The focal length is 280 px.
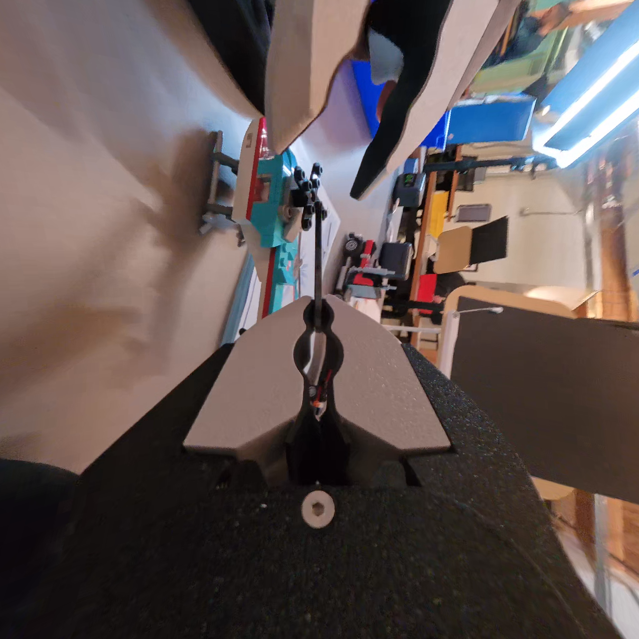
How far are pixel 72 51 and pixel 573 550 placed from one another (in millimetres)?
5615

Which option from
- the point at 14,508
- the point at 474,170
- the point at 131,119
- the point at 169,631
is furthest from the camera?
the point at 474,170

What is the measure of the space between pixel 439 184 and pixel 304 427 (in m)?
2.877

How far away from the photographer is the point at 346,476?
22.3 centimetres

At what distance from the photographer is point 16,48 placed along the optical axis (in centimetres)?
8.2

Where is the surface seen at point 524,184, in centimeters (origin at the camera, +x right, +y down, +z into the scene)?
(367.8, -243.1, 491.7)

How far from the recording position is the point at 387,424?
0.070 metres

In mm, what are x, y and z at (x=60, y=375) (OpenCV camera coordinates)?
(-95, 21, 104)

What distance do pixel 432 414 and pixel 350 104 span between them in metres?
0.373

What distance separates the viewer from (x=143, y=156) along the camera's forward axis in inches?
4.70

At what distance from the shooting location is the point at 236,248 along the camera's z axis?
18.1 centimetres

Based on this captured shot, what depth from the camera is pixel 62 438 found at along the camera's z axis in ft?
0.353

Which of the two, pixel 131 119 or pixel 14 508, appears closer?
pixel 14 508

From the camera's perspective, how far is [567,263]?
14.105 ft

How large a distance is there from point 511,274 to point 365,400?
18.069 feet

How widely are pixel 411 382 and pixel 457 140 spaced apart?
0.802 meters

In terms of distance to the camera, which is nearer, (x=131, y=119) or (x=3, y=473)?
(x=3, y=473)

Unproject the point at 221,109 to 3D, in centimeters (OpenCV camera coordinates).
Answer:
(-5.4, -11.6, 15.4)

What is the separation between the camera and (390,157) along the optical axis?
0.124 m

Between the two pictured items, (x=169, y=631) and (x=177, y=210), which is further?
(x=177, y=210)

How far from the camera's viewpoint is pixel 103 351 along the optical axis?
117mm

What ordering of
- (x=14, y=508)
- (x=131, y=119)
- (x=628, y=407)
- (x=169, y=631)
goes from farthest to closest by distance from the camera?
(x=628, y=407) → (x=131, y=119) → (x=14, y=508) → (x=169, y=631)

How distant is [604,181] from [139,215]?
5.694 metres
